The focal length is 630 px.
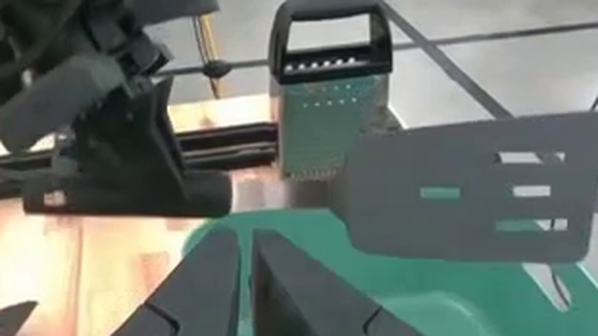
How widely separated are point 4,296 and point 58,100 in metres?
0.416

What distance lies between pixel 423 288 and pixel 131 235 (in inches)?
11.98

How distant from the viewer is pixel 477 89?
280.9cm

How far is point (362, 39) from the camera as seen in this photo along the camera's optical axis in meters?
0.609

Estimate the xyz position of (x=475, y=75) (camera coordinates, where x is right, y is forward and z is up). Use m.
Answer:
(0.762, 2.915, 0.411)

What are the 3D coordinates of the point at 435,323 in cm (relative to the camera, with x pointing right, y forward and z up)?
(11.5, 57.5, -13.5)

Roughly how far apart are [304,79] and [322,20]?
0.189ft

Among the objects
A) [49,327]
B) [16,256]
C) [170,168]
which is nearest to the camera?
[170,168]

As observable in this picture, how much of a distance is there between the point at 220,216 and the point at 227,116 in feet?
1.707

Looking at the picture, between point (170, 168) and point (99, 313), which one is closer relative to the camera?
point (170, 168)

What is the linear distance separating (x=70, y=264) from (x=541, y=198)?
1.541 feet

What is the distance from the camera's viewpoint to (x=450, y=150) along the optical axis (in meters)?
0.333

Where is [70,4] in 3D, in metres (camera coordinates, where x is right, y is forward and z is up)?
(-0.113, 0.293, 0.081)

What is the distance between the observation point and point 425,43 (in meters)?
3.219

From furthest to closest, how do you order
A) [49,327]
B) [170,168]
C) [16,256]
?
[16,256] > [49,327] > [170,168]

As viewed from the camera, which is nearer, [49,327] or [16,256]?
[49,327]

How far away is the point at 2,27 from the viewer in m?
0.302

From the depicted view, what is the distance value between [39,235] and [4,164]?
0.451ft

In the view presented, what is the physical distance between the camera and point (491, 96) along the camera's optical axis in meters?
2.743

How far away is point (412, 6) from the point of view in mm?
3624

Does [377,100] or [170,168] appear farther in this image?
[377,100]

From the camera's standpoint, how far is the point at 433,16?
11.512 ft

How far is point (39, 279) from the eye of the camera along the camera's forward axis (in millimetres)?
606
